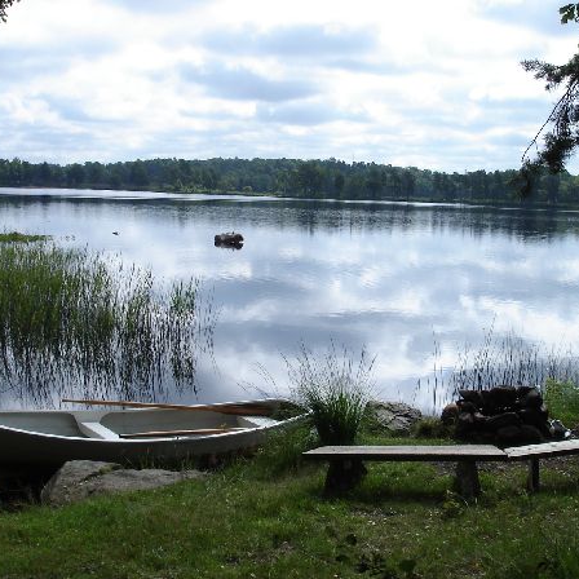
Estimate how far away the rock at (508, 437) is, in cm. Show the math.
Endpoints: (495, 434), (521, 434)
True size ~ 30.5 cm
Apparent size = 521 - 495 = 26 px
Focal length ~ 760 px
Depth = focal length * true size / apparent size = 760 * 30.5 / 26 = 891.5 cm
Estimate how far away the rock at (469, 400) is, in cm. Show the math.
Endpoints: (458, 399), (482, 399)
True size ~ 31.4 cm
Apparent size = 482 - 458 = 24 px
Depth = focal length * true size / apparent size = 760 * 31.4 / 24 = 994.3 cm
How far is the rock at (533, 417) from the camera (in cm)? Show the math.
Endpoints: (519, 416), (548, 416)
True size ~ 35.3 cm
Apparent size = 548 - 519 = 29 px
Depth = focal length * true size / apparent size = 760 * 35.3 / 29 = 925.1 cm
